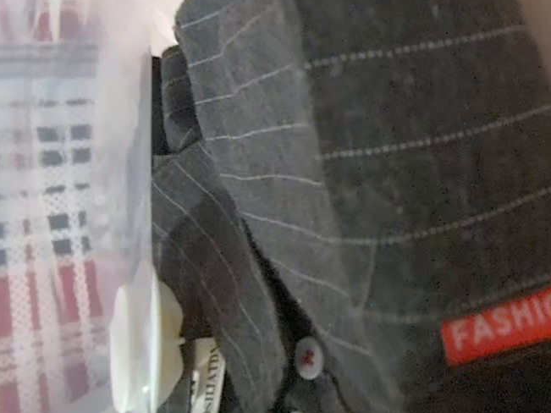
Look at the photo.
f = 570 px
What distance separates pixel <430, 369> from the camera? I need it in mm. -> Approximately 75 mm.
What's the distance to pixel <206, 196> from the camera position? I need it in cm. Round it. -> Maybe 19 cm.
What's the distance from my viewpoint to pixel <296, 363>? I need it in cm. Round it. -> Roughly 15 cm.
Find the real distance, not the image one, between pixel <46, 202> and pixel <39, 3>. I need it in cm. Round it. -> Around 23 cm.
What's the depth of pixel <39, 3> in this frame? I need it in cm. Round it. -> Pixel <39, 3> sits about 76 cm away.
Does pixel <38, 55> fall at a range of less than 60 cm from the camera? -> No
